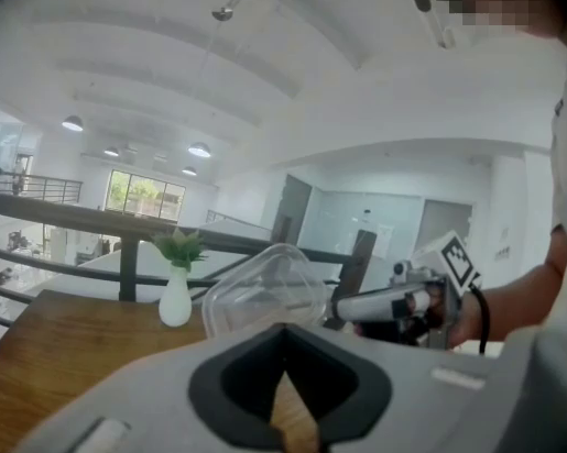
- Tell me how far into the scene pixel x=302, y=198 sits, measured from the camera.
A: 4.3 meters B: 2.4 meters
- A
- Estimate the distance between the camera and pixel x=286, y=105.
A: 1.5 meters B: 3.2 meters
- B
- Tell me how far into the scene pixel x=246, y=134 sits, measured from the camera.
A: 2.1 meters B: 4.5 meters C: 9.7 meters D: 21.2 meters
- B
- Give the depth of pixel x=337, y=257 relative to the camera.
A: 0.6 meters B: 0.3 meters C: 1.3 meters
- C
- How far back from the lens is pixel x=243, y=135?
A: 7.4 meters B: 2.8 meters C: 4.5 meters D: 1.7 meters
- C
